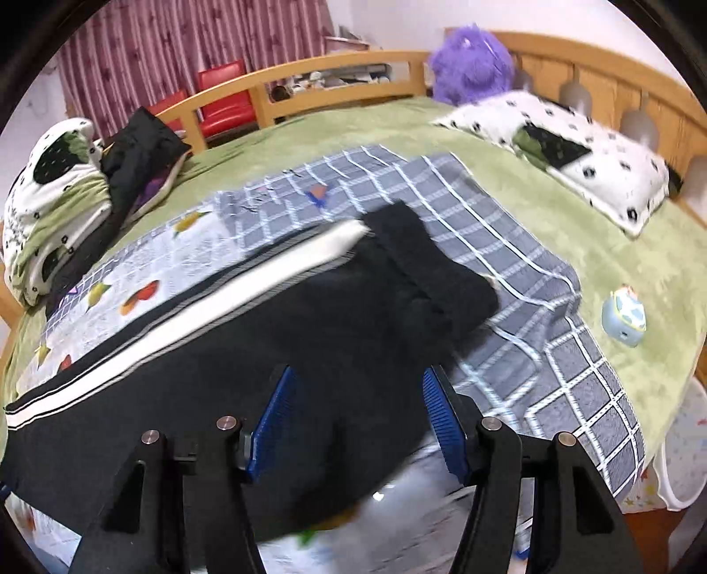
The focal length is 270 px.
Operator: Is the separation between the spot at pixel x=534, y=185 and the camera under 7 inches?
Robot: No
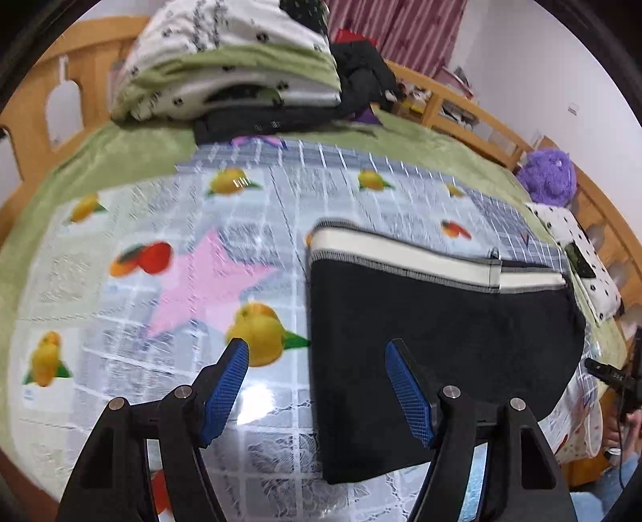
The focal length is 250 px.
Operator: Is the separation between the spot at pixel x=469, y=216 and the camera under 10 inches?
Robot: No
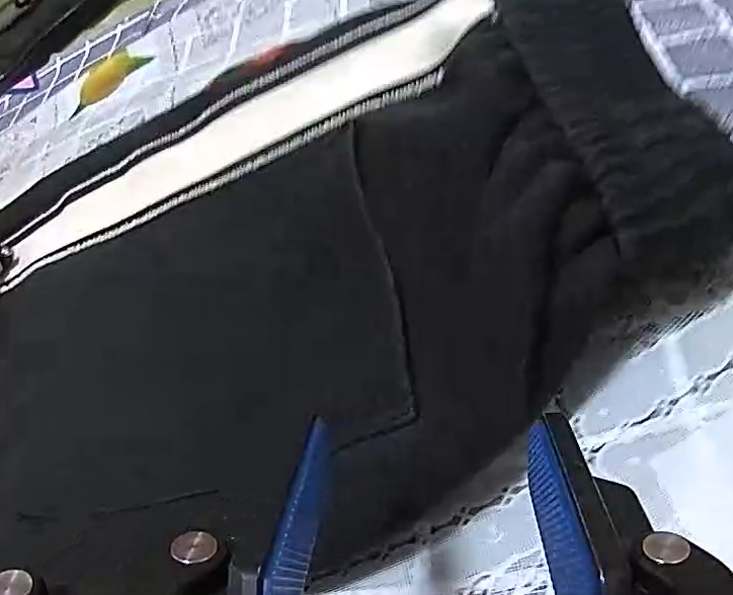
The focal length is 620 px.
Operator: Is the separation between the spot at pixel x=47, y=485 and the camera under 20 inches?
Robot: Yes
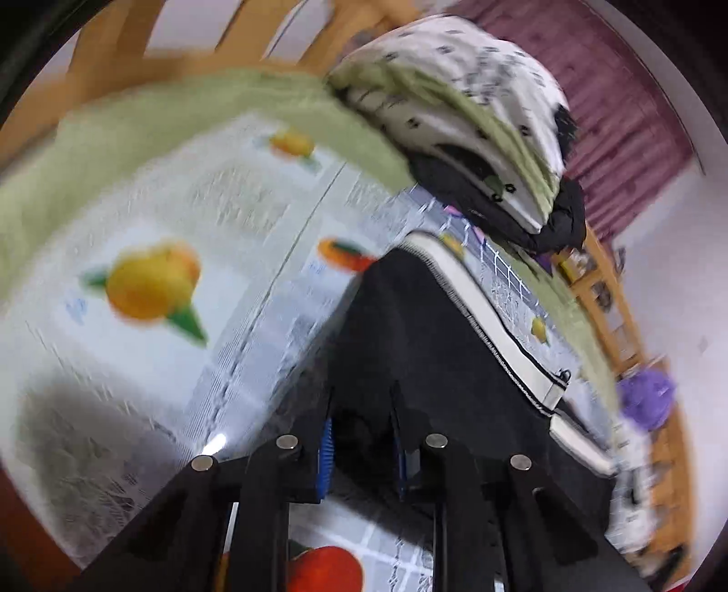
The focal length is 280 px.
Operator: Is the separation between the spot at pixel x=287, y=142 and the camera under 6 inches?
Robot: No
